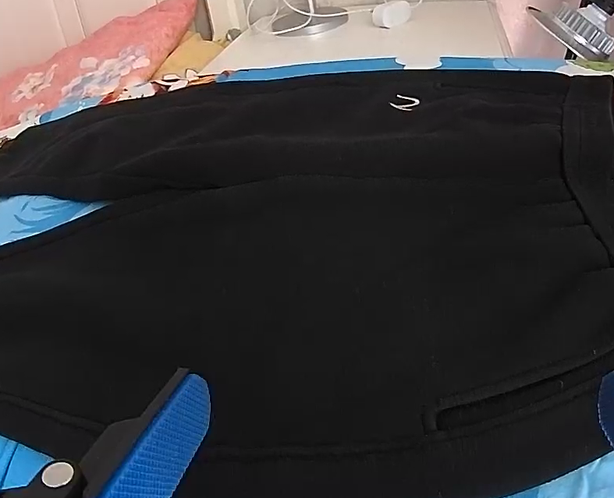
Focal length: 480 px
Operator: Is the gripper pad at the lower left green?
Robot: No, the gripper pad is blue.
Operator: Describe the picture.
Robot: Black pants lie spread out on a blue patterned cover, with a blue-padded gripper finger in front and a pink floral fabric item and a white surface behind.
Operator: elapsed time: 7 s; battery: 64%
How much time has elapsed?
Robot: 7 s
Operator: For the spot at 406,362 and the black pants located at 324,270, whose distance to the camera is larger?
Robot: black pants located at 324,270
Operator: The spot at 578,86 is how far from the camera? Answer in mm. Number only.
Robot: 404
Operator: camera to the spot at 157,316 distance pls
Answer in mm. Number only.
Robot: 307
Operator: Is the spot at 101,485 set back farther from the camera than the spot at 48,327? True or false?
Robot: false
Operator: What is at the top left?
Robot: A pink floral fabric item
